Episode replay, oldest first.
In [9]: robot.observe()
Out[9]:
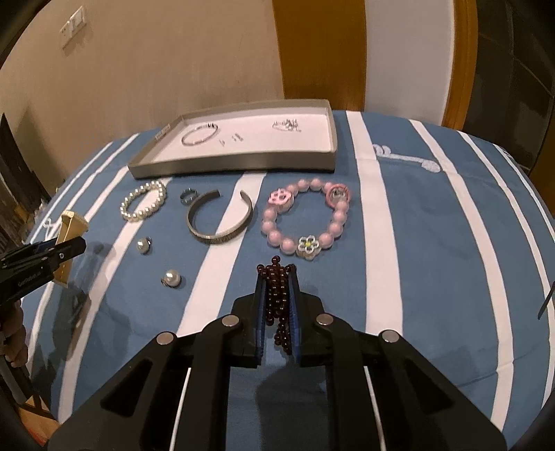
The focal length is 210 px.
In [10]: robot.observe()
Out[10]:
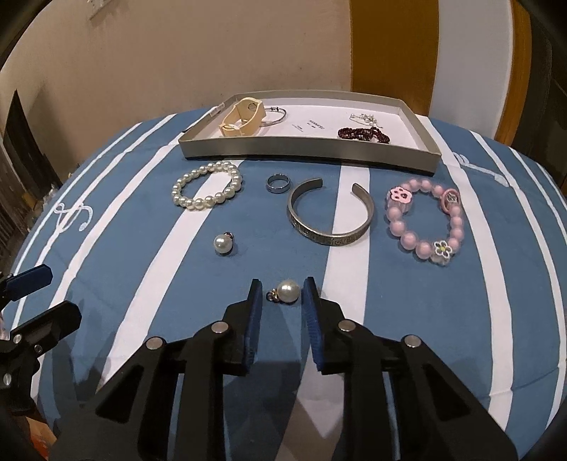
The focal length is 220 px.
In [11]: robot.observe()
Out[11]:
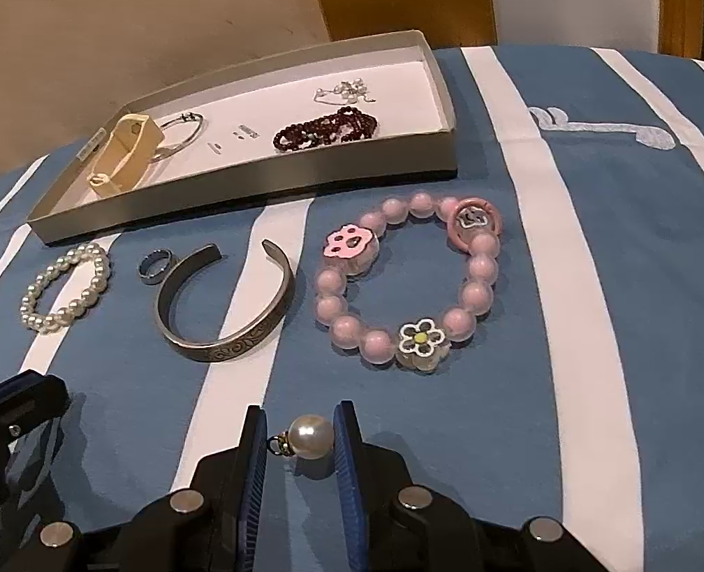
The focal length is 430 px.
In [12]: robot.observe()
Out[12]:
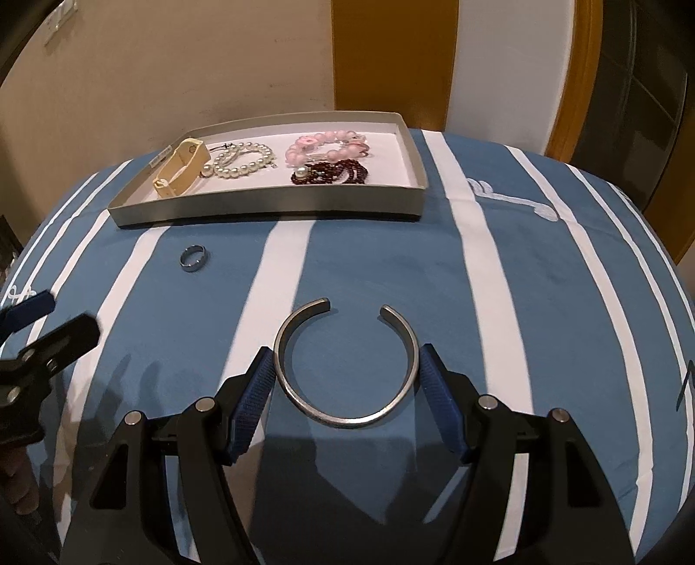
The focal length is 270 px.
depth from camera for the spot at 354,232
180 millimeters.
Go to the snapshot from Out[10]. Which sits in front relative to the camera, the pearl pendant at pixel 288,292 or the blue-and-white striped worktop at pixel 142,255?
The pearl pendant.
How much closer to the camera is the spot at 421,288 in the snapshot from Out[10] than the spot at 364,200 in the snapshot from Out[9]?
79 millimeters.
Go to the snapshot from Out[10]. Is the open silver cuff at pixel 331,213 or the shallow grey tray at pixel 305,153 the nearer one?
The open silver cuff.
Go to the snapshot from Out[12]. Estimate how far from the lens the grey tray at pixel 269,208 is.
185 millimeters.
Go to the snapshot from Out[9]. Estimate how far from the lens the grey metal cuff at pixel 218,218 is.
205 millimeters.
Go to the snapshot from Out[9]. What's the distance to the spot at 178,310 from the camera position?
147 millimeters.
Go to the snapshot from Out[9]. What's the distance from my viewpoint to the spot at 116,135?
508 millimeters.
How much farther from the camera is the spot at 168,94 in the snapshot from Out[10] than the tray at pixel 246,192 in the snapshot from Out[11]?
194 millimeters.
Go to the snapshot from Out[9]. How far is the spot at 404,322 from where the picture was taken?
121 millimeters.
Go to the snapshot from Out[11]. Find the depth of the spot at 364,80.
322 millimeters.
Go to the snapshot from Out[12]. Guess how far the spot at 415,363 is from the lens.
117 millimeters.
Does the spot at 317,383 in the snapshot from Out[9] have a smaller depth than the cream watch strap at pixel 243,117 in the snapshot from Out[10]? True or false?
True.
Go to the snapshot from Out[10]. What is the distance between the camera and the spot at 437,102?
296 millimeters.
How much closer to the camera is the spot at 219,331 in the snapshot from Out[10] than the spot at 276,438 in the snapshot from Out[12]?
28 millimeters.
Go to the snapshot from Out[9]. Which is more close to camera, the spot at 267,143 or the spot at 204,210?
The spot at 204,210.
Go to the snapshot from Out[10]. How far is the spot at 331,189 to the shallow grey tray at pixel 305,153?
53 millimeters.
